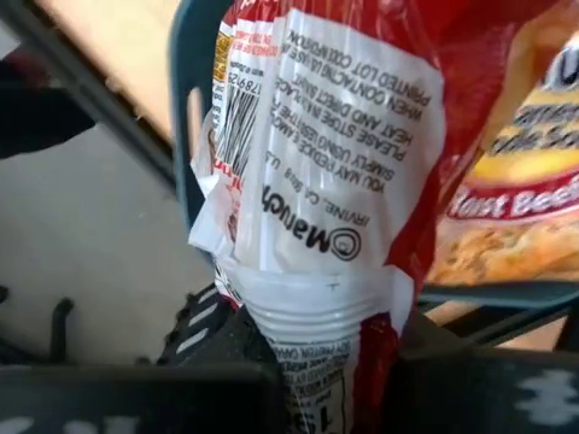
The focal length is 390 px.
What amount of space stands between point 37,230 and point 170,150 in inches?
44.04

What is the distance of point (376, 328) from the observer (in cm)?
6.9

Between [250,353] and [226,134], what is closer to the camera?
[250,353]

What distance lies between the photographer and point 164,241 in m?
1.126

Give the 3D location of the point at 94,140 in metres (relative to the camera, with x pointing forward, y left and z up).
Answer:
(0.988, 0.502, 0.197)

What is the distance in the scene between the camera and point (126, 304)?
125.2 centimetres

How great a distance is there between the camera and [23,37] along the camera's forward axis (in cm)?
22.4

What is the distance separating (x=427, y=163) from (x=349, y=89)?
18 millimetres

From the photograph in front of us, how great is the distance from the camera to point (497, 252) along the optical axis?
0.143 metres

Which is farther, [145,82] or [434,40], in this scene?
[145,82]

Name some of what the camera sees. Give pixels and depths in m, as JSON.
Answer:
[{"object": "roast beef packet", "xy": [525, 181], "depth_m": 0.131}, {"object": "red-and-white packet", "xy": [333, 157], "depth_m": 0.067}]

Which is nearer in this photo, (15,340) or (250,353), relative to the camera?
(250,353)

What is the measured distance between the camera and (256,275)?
0.232 ft

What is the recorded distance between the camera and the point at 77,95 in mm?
239

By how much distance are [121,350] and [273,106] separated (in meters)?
1.491

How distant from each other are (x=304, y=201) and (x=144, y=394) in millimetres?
42

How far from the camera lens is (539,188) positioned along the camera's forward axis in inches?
5.26

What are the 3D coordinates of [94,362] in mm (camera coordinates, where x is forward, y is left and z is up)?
(1389, 708, -528)
